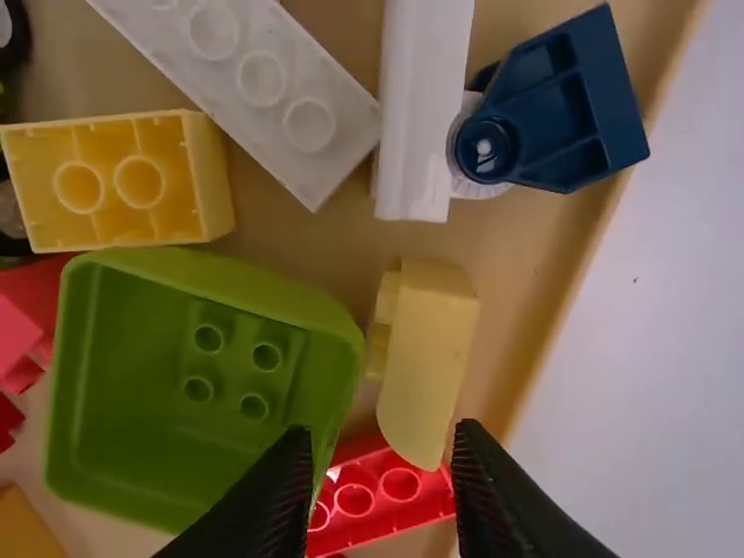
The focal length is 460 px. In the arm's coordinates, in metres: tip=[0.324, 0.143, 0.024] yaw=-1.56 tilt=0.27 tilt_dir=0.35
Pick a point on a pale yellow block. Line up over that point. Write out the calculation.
Pale yellow block: pixel (429, 348)
Spot straight below the gripper: (391, 404)
Error right in the image ≈ 0.009 m
Error up in the image ≈ 0.016 m
Image right, in the arm's axes = (cos(yaw), sin(yaw)) = (cos(-1.56), sin(-1.56)) = (0.011, -1.000)
Image up, in the arm's axes = (-sin(yaw), cos(yaw)) = (1.000, 0.011)
Move = error right × image right + error up × image up = 0.009 × (0.011, -1.000) + 0.016 × (1.000, 0.011) = (0.016, -0.009) m
Goal = tip + move = (0.324, 0.143) + (0.016, -0.009) = (0.340, 0.134) m
Length of the move = √(0.016² + (-0.009)²) = 0.018 m
Lined up before the move (within 0.02 m)? 0.018 < 0.02, so yes
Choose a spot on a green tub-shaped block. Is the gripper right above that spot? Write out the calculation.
Green tub-shaped block: pixel (176, 384)
Spot straight below the gripper: (391, 404)
Error right in the image ≈ -0.062 m
Error up in the image ≈ -0.001 m
Image right, in the arm's axes = (cos(yaw), sin(yaw)) = (cos(-1.56), sin(-1.56)) = (0.011, -1.000)
Image up, in the arm's axes = (-sin(yaw), cos(yaw)) = (1.000, 0.011)
Move = error right × image right + error up × image up = -0.062 × (0.011, -1.000) + (-0.001) × (1.000, 0.011) = (-0.002, 0.062) m
Goal = tip + move = (0.324, 0.143) + (-0.002, 0.062) = (0.322, 0.205) m
Length of the move = √((-0.002)² + 0.062²) = 0.062 m
Lined up (within 0.02 m)? 0.062 ≥ 0.02, so no
